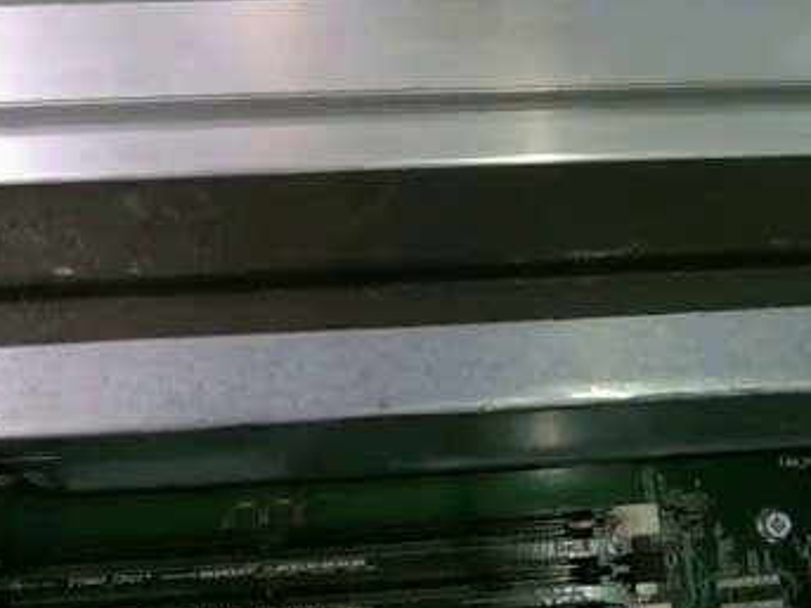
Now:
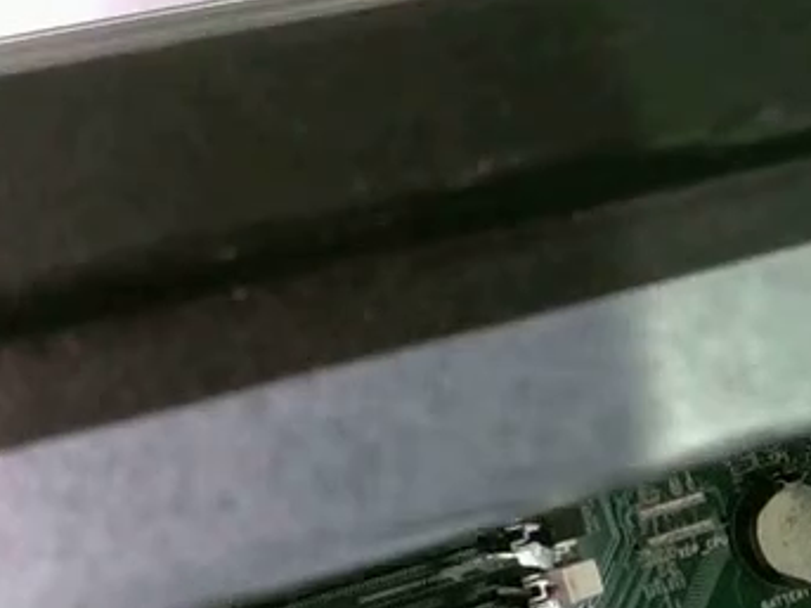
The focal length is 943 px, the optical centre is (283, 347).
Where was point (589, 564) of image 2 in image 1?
[665, 607]
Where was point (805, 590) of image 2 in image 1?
out of view
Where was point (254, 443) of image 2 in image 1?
[514, 344]
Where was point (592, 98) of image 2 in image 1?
[693, 220]
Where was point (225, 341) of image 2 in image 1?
[508, 299]
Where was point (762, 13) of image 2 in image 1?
[786, 193]
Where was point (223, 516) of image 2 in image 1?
[497, 372]
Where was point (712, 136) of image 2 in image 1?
[750, 247]
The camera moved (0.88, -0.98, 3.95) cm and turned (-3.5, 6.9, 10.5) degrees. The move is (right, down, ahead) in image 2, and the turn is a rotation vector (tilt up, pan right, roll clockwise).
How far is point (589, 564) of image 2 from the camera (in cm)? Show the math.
Same point in image 1: (665, 607)
Lens distortion: small
Corrected for the turn = (665, 607) rotated by (3.5, -6.9, -10.5) degrees = (568, 477)
Disparity in y = 477 − 564 = -87 px
Pixels from centre = 477 − 347 = 130 px
Depth = (focal length × move down − pixels from centre × move ahead) ÷ disparity = (943 × (-0.98) − 130 × 3.95) ÷ (-87) = (-924.14 − 513.5) ÷ (-87) = -1437.64 ÷ (-87) = 16.5 cm
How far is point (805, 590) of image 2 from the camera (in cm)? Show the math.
Same point in image 1: out of view, so can't triangulate
Depth ≈ 18.9 cm
